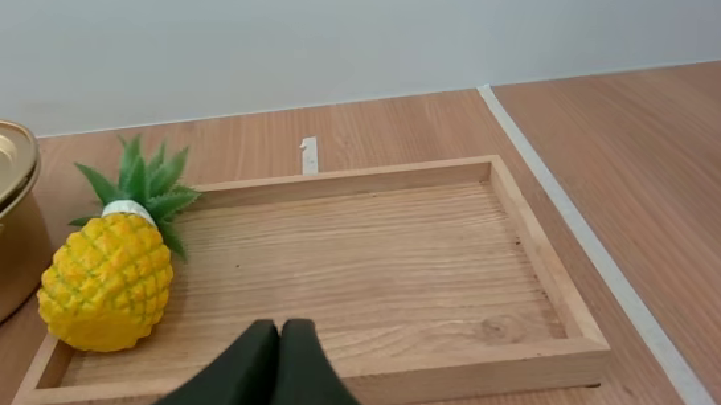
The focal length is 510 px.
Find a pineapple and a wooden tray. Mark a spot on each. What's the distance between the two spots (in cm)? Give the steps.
Pineapple: pixel (105, 283), depth: about 22.5 cm
Wooden tray: pixel (431, 282), depth: about 27.7 cm
Offset in the image plane: about 15.3 cm
Depth offset = 27.7 - 22.5 = 5.2 cm
Total distance = sqrt(offset in the image plane^2 + depth offset^2) = sqrt(15.3^2 + 5.2^2) = 16.2 cm
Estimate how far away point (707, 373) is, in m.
0.229
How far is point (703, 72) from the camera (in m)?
0.461
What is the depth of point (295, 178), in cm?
34.3
